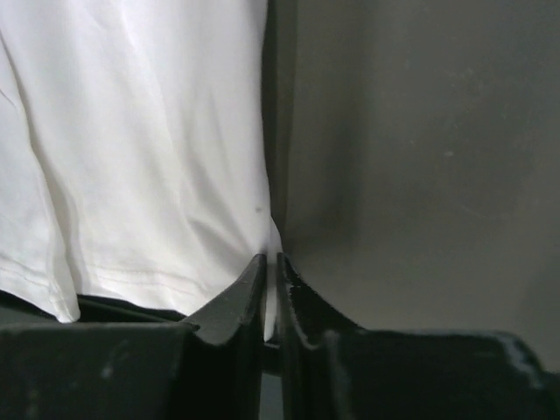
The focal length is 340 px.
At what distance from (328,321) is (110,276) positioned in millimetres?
138

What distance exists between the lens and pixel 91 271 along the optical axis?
17.7cm

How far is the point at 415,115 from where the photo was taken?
11.5cm

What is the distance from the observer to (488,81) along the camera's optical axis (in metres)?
0.106

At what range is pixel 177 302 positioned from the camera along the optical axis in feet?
0.555

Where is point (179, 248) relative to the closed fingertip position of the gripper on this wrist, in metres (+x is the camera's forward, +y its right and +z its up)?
(0.009, -0.043, 0.004)

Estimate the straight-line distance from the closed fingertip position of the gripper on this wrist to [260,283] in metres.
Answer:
0.041

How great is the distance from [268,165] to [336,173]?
2.7 centimetres

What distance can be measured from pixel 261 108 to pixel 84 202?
0.098m

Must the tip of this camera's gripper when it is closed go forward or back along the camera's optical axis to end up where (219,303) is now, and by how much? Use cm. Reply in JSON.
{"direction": "back", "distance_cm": 5.9}

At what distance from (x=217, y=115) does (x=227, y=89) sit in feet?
0.034

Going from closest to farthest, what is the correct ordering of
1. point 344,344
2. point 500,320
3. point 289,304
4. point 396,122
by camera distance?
point 344,344
point 289,304
point 396,122
point 500,320

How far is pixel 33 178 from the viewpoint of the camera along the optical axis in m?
0.155

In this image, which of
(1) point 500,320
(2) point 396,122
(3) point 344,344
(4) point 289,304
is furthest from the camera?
(1) point 500,320

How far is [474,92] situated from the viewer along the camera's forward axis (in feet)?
0.355

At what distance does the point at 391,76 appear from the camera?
112 mm

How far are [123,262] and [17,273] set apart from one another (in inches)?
2.75

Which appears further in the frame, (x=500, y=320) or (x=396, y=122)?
(x=500, y=320)

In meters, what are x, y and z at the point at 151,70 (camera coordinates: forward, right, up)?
(0.128, -0.048, 0.054)

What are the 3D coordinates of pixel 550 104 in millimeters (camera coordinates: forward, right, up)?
(105, 84, 33)

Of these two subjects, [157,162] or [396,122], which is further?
[157,162]

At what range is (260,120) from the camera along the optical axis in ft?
0.414

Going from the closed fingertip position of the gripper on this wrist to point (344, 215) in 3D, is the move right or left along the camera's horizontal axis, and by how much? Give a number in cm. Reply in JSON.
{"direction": "right", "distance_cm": 2.9}

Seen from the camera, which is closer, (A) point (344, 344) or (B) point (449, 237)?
(A) point (344, 344)

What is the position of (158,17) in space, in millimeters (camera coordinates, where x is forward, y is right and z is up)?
(119, -42, 68)

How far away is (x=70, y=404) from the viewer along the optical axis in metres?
0.029
